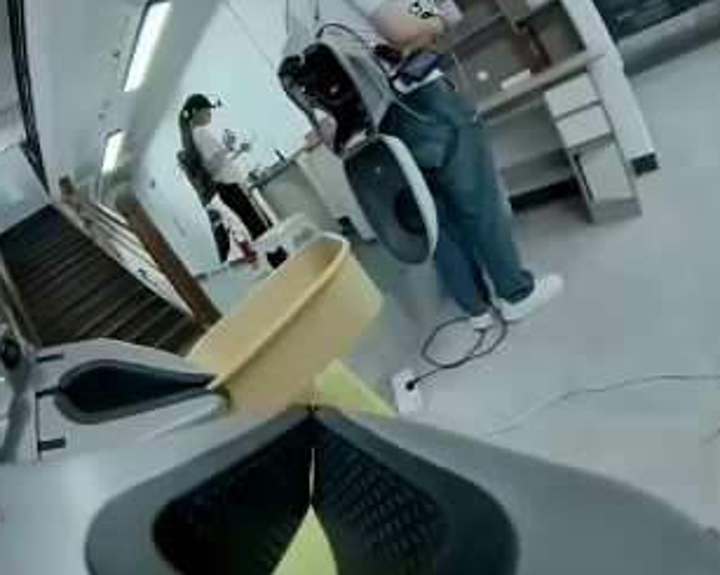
Operator: How far away from the viewer does point 202,45 sit (centimetres)? Round it.
Robot: about 249 cm
Operator: Is point 458,36 more in the foreground than point 273,191? True or false?
Robot: true
Operator: Estimate the real-world distance between point 615,83 and point 38,400. Use centimetres. Round it.
Robot: about 215 cm
Operator: Please determine how far apart point 202,45 and point 458,36 are. Use centimetres. Round it.
Robot: about 229 cm
Operator: For point 181,320 and point 38,400, which is farther from the camera?
Robot: point 181,320
Operator: Taking depth into account, what's the distance between point 268,174 and point 273,191 (centimetres)? Round it.
Robot: about 16 cm
Operator: What's the difference between how far point 268,174 is and how far point 615,83 is from the camera (centimetres)? Round it.
Robot: about 106 cm
